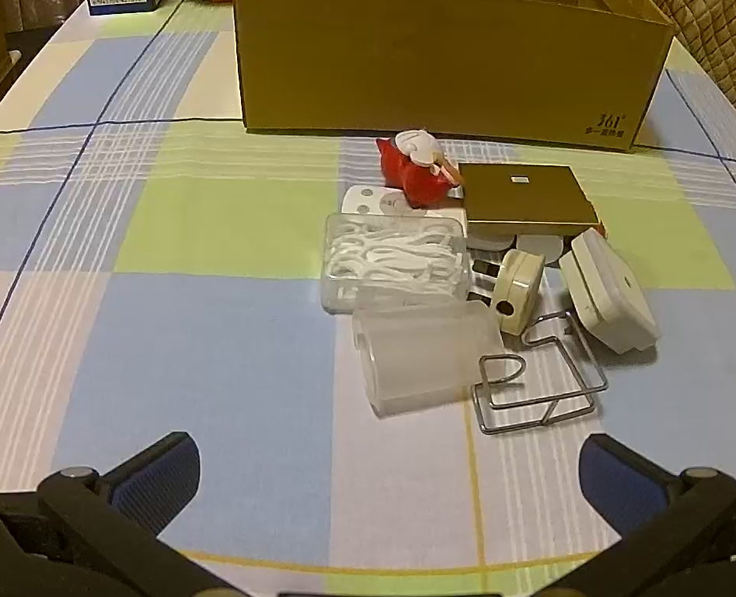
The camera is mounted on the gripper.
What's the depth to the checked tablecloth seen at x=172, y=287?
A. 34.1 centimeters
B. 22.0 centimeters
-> A
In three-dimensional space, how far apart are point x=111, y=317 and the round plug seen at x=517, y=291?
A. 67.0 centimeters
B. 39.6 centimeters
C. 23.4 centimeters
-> C
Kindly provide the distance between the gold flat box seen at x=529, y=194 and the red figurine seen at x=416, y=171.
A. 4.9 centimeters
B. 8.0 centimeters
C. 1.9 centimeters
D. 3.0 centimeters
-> B
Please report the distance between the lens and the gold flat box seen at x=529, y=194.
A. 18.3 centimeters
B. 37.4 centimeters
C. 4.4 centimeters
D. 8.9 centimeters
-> B
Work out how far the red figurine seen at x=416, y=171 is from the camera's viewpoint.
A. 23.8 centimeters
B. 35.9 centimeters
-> B
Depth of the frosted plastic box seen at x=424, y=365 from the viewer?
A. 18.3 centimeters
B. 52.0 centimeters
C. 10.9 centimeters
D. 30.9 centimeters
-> D
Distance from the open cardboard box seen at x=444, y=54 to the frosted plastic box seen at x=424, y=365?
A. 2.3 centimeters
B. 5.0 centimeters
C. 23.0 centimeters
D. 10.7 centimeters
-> C
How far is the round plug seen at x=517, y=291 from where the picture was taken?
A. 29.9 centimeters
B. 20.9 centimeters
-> A
